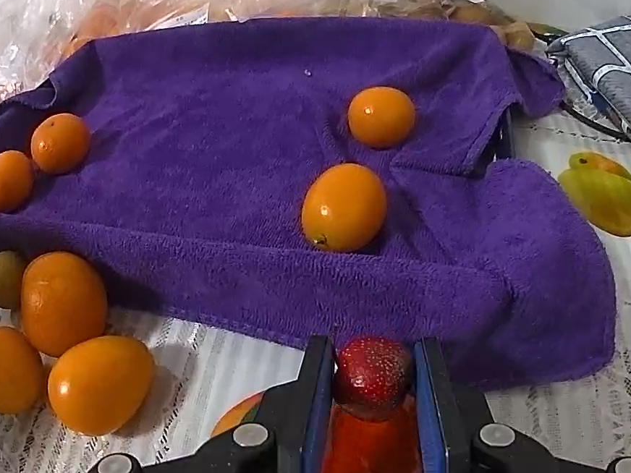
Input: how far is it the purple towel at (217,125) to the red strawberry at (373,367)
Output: 19.4 centimeters
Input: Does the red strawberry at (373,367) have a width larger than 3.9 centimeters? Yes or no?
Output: No
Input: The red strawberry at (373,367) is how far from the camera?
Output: 10.1 centimeters
